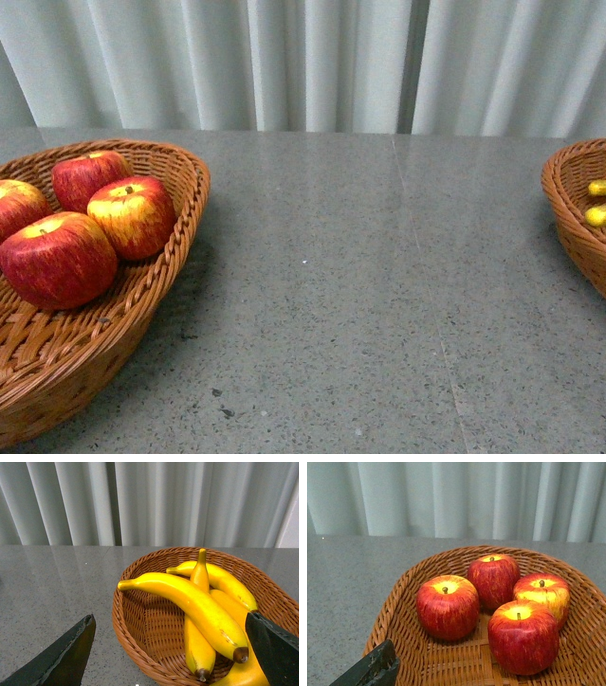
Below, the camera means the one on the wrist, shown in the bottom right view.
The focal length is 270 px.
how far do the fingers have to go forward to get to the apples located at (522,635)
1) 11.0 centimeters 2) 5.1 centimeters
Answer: 1
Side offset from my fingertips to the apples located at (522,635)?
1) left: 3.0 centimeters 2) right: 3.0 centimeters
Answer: 2
